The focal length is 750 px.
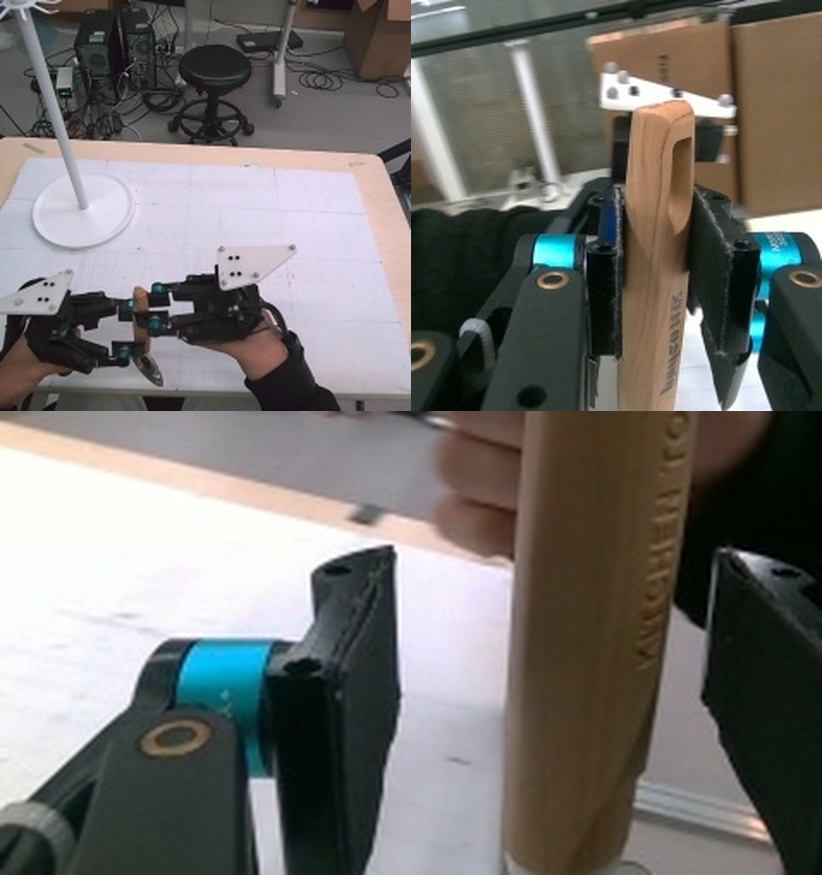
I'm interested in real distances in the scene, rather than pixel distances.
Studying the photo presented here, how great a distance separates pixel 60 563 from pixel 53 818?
0.42 meters

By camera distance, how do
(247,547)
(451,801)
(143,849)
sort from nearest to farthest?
(143,849)
(451,801)
(247,547)

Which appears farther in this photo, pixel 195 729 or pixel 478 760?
pixel 478 760

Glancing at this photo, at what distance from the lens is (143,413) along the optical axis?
2.71 metres

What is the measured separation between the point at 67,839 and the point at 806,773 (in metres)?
0.07

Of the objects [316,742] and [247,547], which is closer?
[316,742]

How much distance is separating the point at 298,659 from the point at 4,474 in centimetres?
54.6

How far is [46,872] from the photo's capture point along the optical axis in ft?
0.22

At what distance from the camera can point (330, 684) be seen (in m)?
0.08

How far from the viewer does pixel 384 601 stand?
0.10 m

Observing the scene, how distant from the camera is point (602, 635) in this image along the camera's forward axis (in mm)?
112

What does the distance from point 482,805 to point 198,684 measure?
268mm

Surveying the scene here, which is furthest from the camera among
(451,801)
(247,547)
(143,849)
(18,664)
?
(247,547)

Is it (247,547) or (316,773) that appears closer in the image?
(316,773)

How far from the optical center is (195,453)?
2447 millimetres

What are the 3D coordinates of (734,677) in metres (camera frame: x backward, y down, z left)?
(-0.094, 0.005, -0.042)

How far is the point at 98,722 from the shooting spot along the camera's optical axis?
338 mm

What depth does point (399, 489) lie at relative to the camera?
2.53 m

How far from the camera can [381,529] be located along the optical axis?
591 millimetres

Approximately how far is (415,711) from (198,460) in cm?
220.1

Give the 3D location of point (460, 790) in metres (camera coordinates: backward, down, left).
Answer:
(-0.341, 0.065, -0.023)

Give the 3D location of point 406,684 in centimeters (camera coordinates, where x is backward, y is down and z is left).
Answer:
(-40.7, 2.1, 0.2)

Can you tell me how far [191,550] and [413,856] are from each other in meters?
0.28
